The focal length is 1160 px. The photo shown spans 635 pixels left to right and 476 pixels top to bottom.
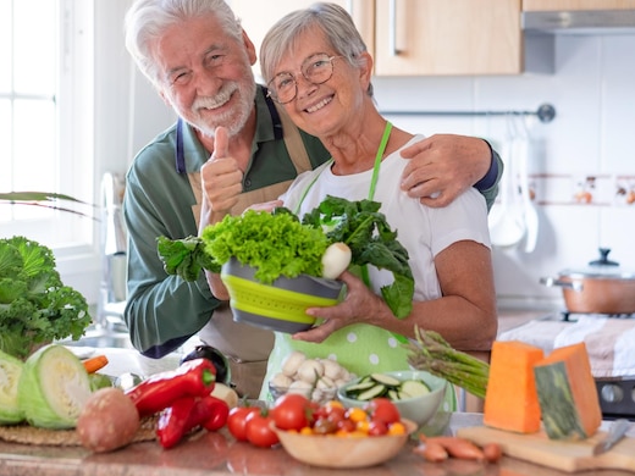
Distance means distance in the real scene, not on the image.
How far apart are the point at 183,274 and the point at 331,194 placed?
1.15ft

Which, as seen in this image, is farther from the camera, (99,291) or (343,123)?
(99,291)

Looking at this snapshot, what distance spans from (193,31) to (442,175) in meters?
0.64

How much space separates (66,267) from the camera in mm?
3964

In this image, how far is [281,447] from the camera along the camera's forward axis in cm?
171

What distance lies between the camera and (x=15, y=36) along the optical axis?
3821 mm

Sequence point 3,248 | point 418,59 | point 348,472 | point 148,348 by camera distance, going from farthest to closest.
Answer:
1. point 418,59
2. point 148,348
3. point 3,248
4. point 348,472

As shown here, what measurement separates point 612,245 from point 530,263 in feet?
0.95

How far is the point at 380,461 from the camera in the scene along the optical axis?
1.61 meters

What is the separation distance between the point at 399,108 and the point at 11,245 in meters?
2.39

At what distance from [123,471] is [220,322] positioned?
95 cm

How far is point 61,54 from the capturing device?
13.3 ft

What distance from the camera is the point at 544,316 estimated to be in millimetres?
3766

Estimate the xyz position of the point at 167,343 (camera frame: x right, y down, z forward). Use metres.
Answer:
(-0.31, 0.22, 2.45)

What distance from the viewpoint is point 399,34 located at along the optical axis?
3.87m

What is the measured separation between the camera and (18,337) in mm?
2009

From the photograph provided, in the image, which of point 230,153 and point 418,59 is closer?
point 230,153

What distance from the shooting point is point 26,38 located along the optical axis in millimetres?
3887

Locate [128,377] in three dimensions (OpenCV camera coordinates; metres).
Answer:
(-0.33, 0.25, 2.04)

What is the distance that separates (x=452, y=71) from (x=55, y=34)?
1.37 metres

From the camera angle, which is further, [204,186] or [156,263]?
[156,263]

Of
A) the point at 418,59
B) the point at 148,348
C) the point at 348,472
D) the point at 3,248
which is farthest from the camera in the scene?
the point at 418,59

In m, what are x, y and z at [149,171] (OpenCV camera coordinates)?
(-0.36, -0.14, 2.53)
